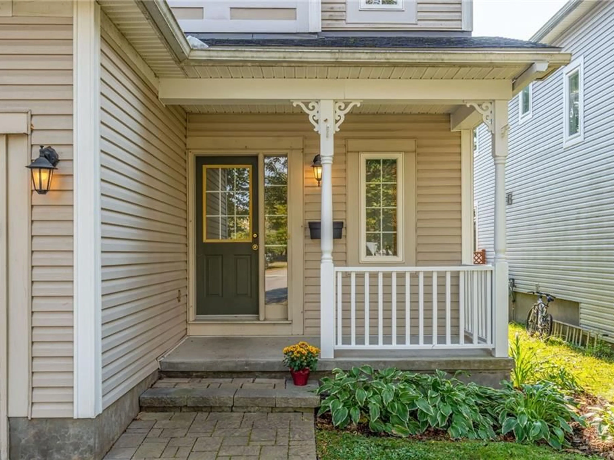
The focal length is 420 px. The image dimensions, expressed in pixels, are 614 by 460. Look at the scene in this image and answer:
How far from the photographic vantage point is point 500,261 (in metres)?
3.91

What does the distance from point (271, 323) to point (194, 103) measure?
2579 millimetres

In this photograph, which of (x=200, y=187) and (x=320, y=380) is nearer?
(x=320, y=380)

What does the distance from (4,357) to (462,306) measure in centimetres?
392

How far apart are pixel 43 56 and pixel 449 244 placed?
4301 mm

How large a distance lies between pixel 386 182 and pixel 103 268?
3331 mm

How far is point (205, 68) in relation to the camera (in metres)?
3.74

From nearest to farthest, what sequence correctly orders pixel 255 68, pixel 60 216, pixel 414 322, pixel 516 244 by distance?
pixel 60 216, pixel 255 68, pixel 414 322, pixel 516 244

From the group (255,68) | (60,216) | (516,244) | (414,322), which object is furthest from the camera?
(516,244)

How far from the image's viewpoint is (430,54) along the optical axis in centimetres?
354

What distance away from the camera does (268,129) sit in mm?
5034

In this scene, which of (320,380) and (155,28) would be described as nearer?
(155,28)

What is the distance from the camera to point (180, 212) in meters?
4.74

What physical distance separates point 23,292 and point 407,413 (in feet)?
9.33

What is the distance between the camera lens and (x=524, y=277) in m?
8.87

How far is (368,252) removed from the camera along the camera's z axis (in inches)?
200

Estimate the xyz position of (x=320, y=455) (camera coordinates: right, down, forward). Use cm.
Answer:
(9, 154, 284)

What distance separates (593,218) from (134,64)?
687 cm

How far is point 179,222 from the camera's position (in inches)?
186

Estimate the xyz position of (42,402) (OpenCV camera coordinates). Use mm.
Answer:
(-1711, 1121, 2762)

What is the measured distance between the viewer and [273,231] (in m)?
5.07

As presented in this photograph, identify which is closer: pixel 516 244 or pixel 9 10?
pixel 9 10

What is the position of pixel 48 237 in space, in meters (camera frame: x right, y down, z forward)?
(-1.69, 0.05, 2.79)
